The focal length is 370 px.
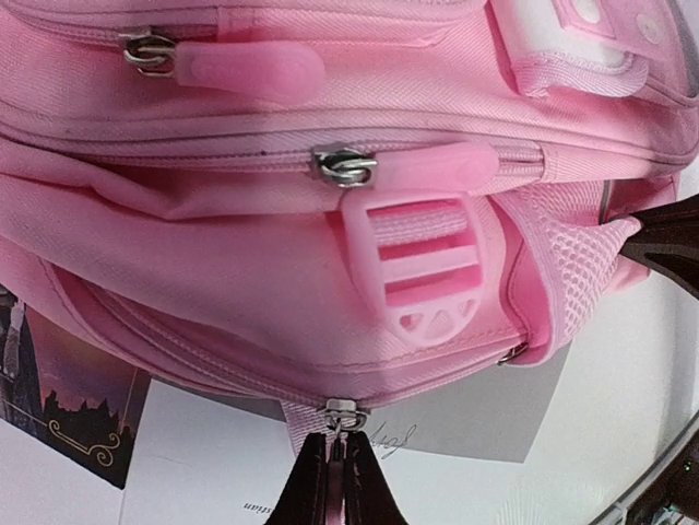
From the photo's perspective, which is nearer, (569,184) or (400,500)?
(569,184)

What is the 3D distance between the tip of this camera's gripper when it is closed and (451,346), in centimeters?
4.0

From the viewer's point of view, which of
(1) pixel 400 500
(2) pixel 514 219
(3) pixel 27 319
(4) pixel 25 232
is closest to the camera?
(4) pixel 25 232

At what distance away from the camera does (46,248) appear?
0.217 ft

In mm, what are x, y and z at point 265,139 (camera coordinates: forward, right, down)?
(69, -14, -22)

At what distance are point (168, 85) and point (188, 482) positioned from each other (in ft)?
0.46

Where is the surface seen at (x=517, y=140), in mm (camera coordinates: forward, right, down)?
(85, 46, -30)

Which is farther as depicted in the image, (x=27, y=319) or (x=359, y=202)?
(x=27, y=319)

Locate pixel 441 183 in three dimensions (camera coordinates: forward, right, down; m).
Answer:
(0.079, 0.022, -0.016)

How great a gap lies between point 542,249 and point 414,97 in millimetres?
51

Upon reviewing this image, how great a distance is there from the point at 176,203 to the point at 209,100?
22 millimetres

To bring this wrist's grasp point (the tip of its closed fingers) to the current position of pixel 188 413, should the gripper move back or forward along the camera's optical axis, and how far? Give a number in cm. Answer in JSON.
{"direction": "forward", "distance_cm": 2.9}

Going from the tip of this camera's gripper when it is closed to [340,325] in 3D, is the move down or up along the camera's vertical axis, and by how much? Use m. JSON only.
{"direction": "up", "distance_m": 0.037}

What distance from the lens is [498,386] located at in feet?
0.48

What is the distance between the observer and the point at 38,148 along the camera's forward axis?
6.3cm

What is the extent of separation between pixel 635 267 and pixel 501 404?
0.09 m

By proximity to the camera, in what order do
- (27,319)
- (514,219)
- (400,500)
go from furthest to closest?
(400,500)
(27,319)
(514,219)

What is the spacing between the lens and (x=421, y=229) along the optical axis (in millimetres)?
78

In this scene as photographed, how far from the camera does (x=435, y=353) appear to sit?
0.285 ft

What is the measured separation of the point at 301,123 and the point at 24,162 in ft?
0.21

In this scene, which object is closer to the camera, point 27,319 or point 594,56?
point 594,56

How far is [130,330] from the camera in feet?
0.26

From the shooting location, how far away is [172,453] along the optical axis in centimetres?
12.1

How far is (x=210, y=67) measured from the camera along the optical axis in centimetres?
6.2

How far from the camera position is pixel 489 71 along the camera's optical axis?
3.25 inches

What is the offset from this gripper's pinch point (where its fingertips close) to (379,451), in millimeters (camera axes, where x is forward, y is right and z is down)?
(39, 15, 25)
